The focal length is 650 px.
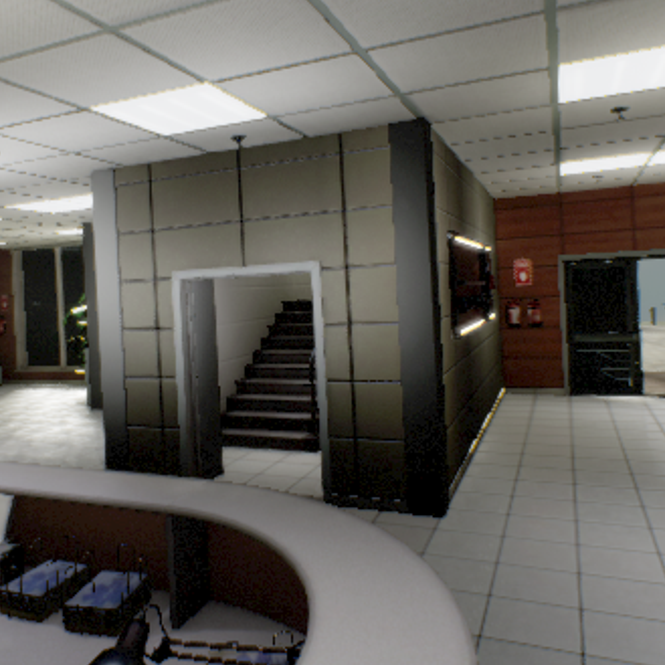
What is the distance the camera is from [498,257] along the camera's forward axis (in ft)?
37.2

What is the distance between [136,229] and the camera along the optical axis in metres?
6.36

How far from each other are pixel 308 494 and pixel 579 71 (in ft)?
13.7

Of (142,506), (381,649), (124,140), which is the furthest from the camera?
(124,140)

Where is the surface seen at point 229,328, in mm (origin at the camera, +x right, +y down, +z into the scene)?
(-1472, -78, 8889)

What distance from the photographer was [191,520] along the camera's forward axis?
2349 mm

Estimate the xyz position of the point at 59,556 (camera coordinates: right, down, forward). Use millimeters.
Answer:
(-1177, 954, 2703)

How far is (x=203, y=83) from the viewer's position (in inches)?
159

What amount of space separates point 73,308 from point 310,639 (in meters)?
13.2

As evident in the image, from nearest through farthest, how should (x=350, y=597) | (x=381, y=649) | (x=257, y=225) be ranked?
(x=381, y=649) < (x=350, y=597) < (x=257, y=225)

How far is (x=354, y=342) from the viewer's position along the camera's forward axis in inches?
226

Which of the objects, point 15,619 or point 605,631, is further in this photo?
point 605,631

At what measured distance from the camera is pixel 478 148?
22.3 feet

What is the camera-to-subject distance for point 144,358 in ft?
21.1

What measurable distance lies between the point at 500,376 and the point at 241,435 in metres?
4.95

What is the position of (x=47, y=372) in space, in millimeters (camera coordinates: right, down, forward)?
(-6785, 936, 14647)

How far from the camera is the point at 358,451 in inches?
229

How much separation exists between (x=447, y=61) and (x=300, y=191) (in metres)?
2.06

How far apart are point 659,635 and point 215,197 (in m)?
4.64

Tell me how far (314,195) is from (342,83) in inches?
61.0

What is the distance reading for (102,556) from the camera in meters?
2.63

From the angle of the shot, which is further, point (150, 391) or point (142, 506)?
point (150, 391)

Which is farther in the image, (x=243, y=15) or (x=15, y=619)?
(x=243, y=15)
